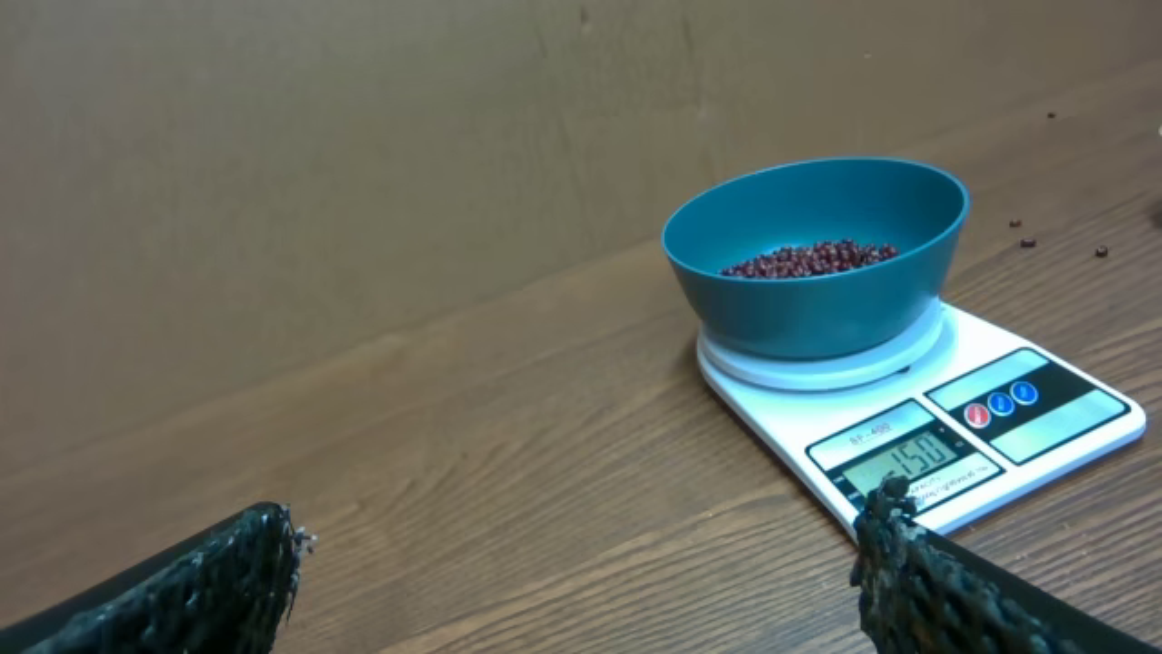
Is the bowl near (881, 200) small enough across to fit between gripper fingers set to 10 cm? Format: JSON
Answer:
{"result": false}
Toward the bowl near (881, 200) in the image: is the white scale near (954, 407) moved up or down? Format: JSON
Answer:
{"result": "up"}
